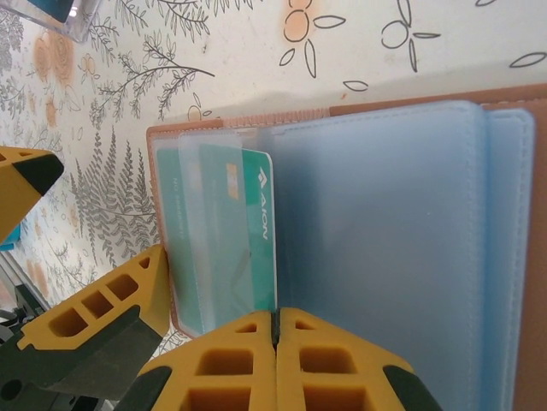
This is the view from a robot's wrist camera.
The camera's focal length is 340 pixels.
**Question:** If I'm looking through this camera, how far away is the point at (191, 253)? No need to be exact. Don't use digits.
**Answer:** six inches

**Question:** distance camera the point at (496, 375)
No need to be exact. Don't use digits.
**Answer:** three inches

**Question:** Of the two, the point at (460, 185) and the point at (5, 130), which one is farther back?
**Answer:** the point at (5, 130)

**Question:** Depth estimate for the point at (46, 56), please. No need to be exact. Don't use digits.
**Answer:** nine inches

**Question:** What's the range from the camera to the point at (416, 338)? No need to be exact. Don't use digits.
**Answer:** three inches

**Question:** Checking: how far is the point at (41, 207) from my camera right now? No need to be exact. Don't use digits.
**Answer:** thirteen inches

